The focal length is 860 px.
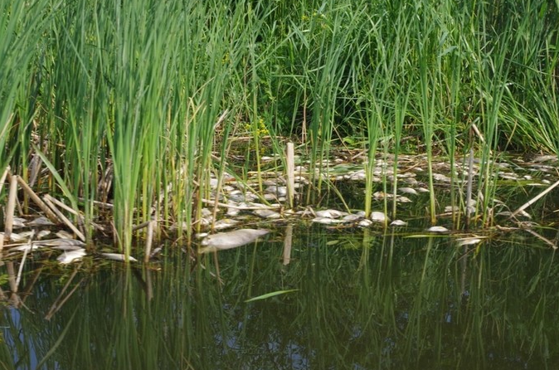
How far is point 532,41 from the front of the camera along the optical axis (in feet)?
17.1

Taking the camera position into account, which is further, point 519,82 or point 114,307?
point 519,82

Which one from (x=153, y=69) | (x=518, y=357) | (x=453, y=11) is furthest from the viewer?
(x=453, y=11)

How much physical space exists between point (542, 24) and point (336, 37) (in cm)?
156

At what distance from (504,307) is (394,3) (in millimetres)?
2123

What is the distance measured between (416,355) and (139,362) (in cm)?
85

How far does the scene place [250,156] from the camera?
17.7 feet

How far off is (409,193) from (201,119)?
1482mm

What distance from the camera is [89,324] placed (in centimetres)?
282

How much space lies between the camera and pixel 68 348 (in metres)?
2.64

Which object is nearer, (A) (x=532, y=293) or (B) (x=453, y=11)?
(A) (x=532, y=293)

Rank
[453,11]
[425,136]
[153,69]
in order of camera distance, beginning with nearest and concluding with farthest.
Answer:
[153,69] → [425,136] → [453,11]

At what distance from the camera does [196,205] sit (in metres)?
3.80

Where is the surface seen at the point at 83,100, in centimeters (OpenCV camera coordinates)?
(-76, -33, 331)

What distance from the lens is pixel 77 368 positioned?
251cm

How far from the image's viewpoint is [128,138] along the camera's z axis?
3186 millimetres

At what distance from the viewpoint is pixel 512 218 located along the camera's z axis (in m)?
4.07

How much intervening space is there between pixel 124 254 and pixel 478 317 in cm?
137

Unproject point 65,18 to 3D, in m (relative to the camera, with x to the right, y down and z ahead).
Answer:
(-0.86, -0.66, 3.40)

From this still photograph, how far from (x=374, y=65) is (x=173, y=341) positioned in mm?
2537

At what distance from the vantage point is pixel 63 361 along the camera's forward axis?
100 inches

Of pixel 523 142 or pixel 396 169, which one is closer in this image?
pixel 396 169

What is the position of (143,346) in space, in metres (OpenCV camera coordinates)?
(-0.43, 0.51, 2.69)
